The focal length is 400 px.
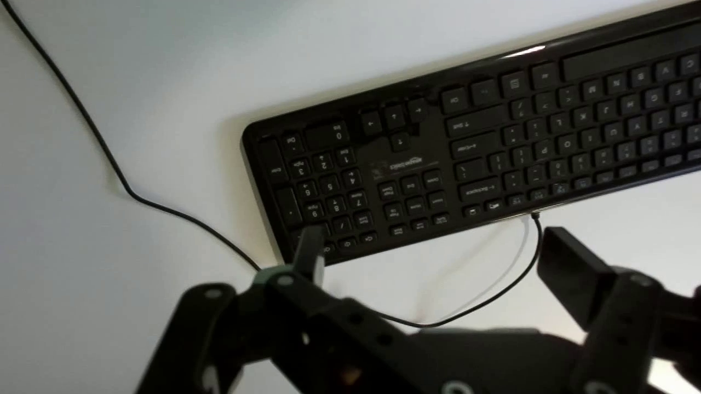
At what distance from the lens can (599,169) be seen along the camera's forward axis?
0.338m

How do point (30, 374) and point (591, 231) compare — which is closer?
point (591, 231)

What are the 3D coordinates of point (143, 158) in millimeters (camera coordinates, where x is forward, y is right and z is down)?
(331, -173, -33)

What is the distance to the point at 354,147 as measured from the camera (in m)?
0.321

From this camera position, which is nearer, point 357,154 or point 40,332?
point 357,154

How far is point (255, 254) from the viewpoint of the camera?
370mm

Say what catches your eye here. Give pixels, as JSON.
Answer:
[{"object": "thin black cable", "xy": [476, 308]}]

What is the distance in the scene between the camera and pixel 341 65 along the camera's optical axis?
0.312m

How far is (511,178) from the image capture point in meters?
0.333

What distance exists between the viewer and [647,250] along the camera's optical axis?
0.391 meters

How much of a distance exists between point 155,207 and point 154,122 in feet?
0.243

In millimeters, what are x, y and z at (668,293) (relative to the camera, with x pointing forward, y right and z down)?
(115, 90, 27)

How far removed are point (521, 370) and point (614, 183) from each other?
12.69 inches

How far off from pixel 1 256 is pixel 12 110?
0.138 meters

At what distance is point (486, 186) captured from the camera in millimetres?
334

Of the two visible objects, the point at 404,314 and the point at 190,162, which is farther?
the point at 404,314

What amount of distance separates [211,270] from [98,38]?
0.683ft

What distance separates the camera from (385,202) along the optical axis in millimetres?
338
